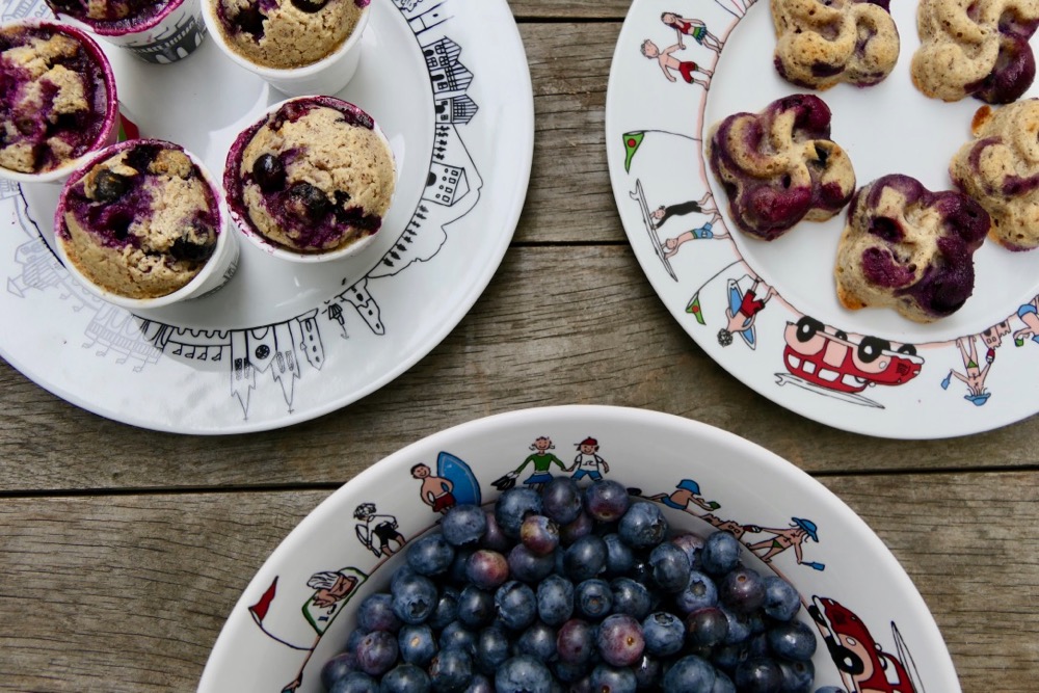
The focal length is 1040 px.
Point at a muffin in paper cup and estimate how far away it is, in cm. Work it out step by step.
Pixel: (145, 227)
Opposite edges: (62, 191), (237, 264)
Apparent size = √((237 - 62)² + (264 - 191)²) = 190 px
Physical size ≈ 6.5 cm
Distance from the camera = focal length · physical size / apparent size = 1040 · 6.5 / 190 = 35.6 cm
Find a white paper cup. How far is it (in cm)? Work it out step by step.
Pixel: (187, 291)
Opposite edges: (56, 210), (237, 266)
Apparent size = √((237 - 56)² + (266 - 210)²) = 189 px
Physical size ≈ 6.6 cm
Distance from the camera = focal length · physical size / apparent size = 1040 · 6.6 / 189 = 36.3 cm
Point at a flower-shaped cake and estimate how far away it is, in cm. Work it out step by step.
Pixel: (780, 165)
Opposite edges: (707, 145), (854, 185)
Apparent size = √((854 - 707)² + (185 - 145)²) = 152 px
Physical size ≈ 5.8 cm
Distance from the camera = focal length · physical size / apparent size = 1040 · 5.8 / 152 = 39.7 cm
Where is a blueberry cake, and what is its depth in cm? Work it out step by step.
Pixel: (312, 176)
Opposite edges: (227, 188), (393, 163)
Apparent size = √((393 - 227)² + (188 - 163)²) = 168 px
Physical size ≈ 5.8 cm
Distance from the camera = focal length · physical size / apparent size = 1040 · 5.8 / 168 = 35.9 cm
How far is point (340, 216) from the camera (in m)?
0.360
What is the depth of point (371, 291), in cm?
38.8
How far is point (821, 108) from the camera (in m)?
0.404
